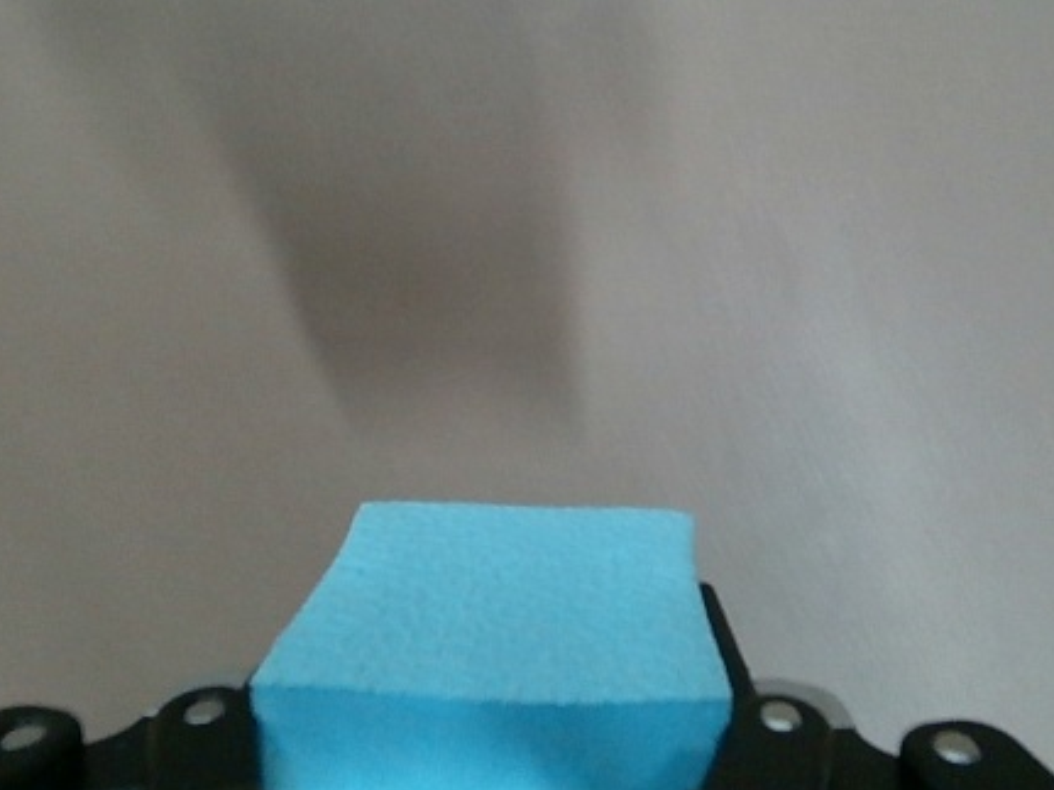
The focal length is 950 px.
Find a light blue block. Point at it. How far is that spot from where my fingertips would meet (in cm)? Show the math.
Where the fingertips would meet: pixel (518, 660), depth ~ 16.4 cm
Light blue block: pixel (497, 695), depth ~ 11.4 cm
Ahead = object depth - fingertip depth = 11.4 - 16.4 = -5.0 cm
Right of the fingertips ~ 0.1 cm
Down from the fingertips ~ -1.5 cm
Distance = sqrt(ahead**2 + right**2 + down**2) = sqrt((-5.0)**2 + 0.1**2 + (-1.5)**2) = 5.2 cm
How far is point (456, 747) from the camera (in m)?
0.11
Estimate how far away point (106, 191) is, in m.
0.24
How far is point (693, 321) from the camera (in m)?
0.24
